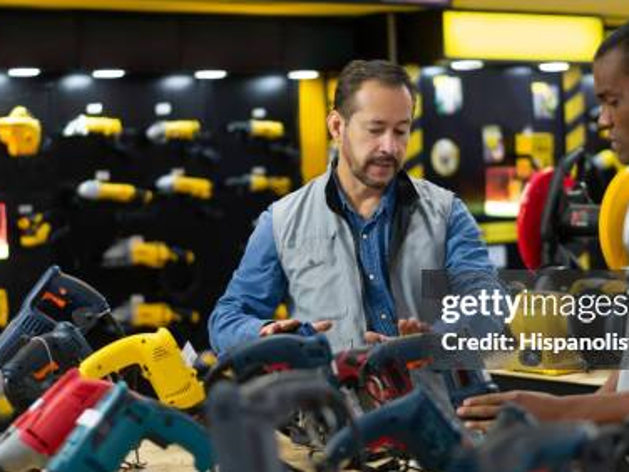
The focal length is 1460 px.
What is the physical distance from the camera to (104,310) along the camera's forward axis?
410 centimetres

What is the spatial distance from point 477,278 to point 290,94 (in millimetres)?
4662

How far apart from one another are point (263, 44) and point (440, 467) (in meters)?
5.48

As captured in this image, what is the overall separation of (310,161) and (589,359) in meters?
3.46

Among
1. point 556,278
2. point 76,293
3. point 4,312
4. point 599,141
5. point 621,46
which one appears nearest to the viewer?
point 621,46

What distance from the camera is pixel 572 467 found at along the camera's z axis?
1.99 metres

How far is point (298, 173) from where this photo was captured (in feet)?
27.2

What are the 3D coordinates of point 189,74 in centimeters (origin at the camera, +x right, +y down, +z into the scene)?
(-67, -87, 789)

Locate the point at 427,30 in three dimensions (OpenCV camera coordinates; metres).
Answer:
(0.64, -1.16, 8.23)

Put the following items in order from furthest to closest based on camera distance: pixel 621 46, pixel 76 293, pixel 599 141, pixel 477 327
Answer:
pixel 599 141, pixel 76 293, pixel 477 327, pixel 621 46

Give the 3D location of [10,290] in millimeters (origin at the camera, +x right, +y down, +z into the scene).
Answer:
(-1516, 271, 7304)

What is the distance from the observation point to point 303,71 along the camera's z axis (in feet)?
27.2

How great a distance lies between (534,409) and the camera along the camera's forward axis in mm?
2593

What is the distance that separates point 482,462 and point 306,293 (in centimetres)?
216

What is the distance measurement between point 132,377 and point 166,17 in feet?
13.4

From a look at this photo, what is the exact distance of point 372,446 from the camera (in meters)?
3.00

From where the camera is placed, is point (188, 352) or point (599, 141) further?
point (599, 141)

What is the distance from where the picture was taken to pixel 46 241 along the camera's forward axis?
24.2 feet

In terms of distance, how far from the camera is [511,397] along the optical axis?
2.64m

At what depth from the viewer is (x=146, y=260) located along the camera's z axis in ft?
25.0

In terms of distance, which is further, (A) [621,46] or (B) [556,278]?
(B) [556,278]

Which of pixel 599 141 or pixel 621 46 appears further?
pixel 599 141

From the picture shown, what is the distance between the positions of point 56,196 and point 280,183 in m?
1.33
